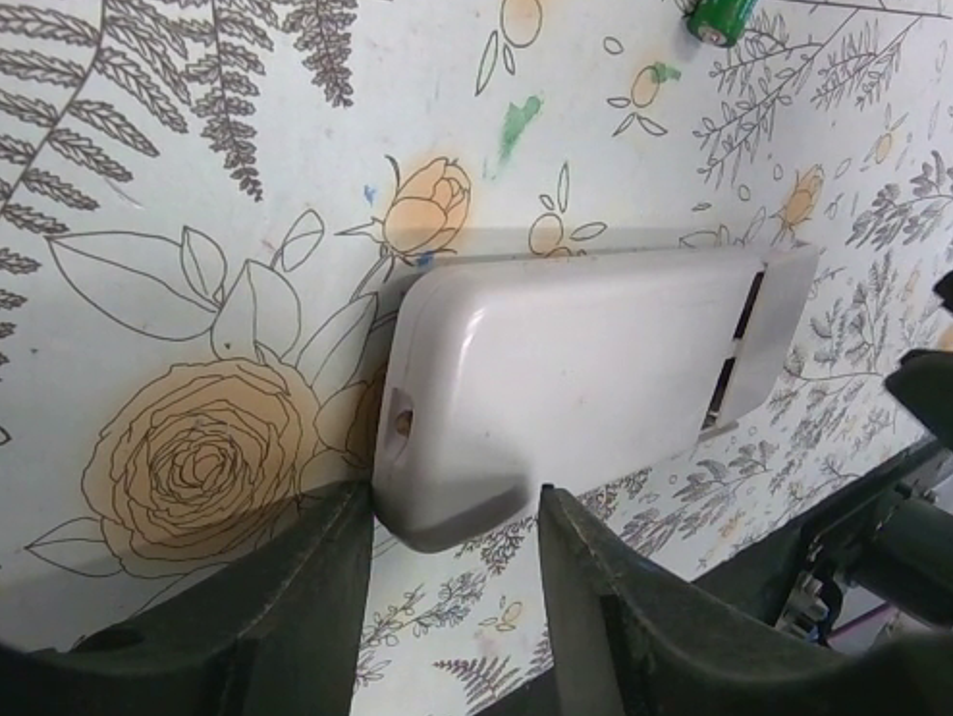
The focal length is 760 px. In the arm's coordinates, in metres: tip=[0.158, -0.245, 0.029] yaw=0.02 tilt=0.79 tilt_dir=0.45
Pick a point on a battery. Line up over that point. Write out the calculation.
Battery: pixel (720, 16)
Where the gripper would land: (452, 501)
Gap right in the picture ≈ 0.072 m
Gap up in the picture ≈ 0.082 m
Picture right, in the arm's axes = (cos(yaw), sin(yaw)) = (cos(0.02), sin(0.02)) = (1.000, 0.020)
Picture up, in the arm's axes = (-sin(yaw), cos(yaw)) = (-0.020, 1.000)
Move = gap right * picture right + gap up * picture up = 0.072 * (1.000, 0.020) + 0.082 * (-0.020, 1.000) = (0.070, 0.083) m
Target = tip + move = (0.158, -0.245) + (0.070, 0.083) = (0.228, -0.162) m
Length of the move = sqrt(0.070^2 + 0.083^2) = 0.109 m
Already lined up (within 0.02 m)? 0.109 >= 0.02, so no
